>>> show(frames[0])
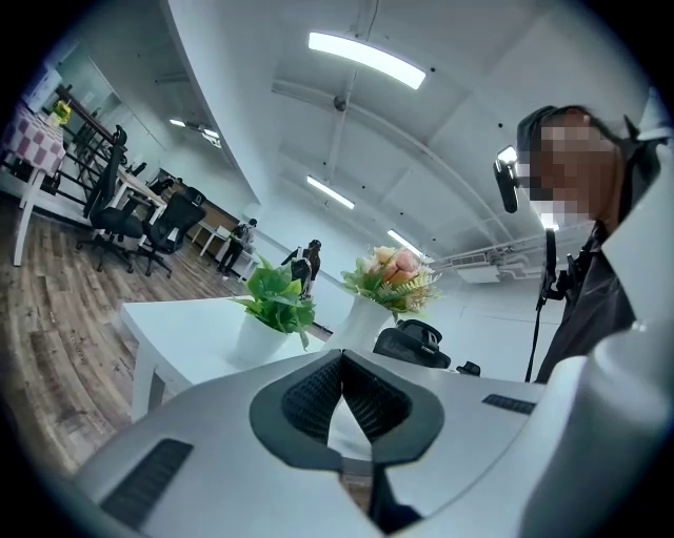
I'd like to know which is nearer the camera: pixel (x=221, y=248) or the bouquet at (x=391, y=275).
the bouquet at (x=391, y=275)
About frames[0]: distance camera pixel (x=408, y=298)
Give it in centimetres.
28 cm
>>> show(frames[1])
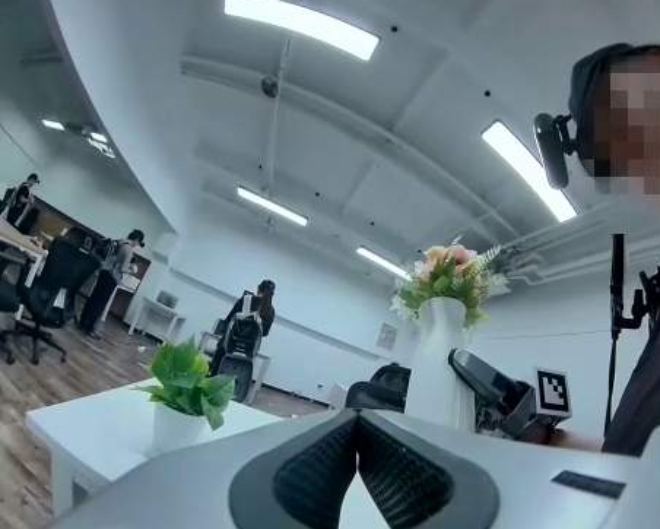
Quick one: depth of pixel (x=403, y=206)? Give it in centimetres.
327 cm
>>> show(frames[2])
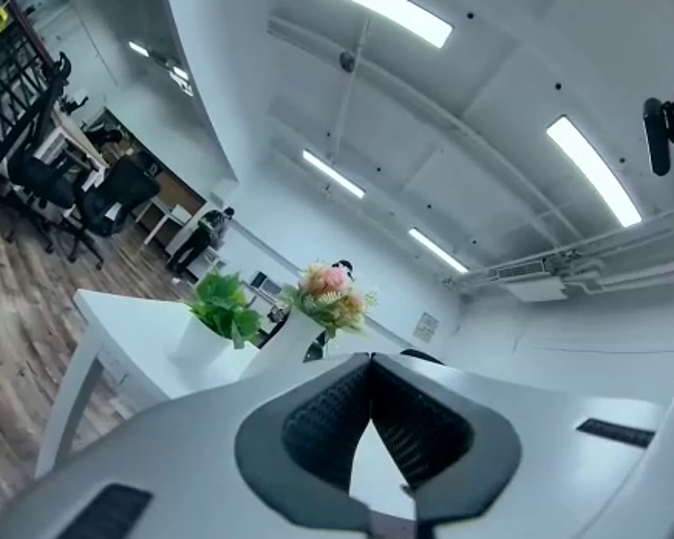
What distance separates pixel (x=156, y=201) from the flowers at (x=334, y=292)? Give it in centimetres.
505 cm
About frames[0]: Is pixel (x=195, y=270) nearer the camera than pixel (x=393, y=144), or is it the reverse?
pixel (x=393, y=144)
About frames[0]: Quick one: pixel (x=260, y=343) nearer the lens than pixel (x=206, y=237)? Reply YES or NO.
YES
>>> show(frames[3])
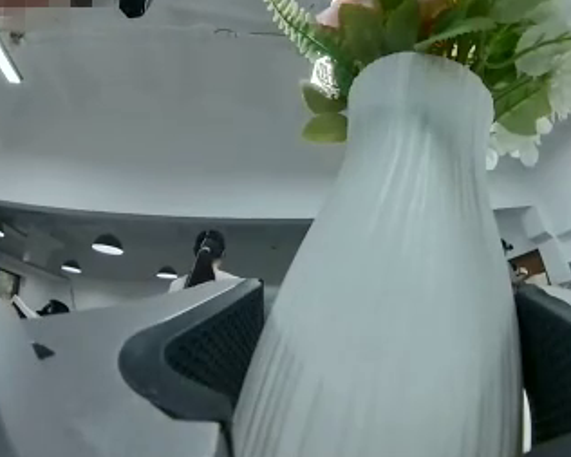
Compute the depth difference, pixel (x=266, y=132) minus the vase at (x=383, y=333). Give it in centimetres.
360 cm
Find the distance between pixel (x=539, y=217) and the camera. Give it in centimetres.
312 cm
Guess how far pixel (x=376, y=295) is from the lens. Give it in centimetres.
8 cm
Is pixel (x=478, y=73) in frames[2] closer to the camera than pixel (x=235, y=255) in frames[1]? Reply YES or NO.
YES
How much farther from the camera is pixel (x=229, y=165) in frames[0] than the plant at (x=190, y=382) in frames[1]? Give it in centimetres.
360 cm
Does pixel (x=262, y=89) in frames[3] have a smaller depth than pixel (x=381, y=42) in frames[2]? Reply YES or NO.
NO
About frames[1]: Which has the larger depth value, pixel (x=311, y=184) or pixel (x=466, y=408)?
pixel (x=311, y=184)
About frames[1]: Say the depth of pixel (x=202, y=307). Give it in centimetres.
385 cm
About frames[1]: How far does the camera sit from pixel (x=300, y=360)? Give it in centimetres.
404 cm
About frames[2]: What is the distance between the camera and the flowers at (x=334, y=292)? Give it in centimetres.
44 cm
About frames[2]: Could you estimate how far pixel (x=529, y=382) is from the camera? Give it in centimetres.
255 cm
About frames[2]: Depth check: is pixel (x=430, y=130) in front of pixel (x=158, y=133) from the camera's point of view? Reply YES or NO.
YES
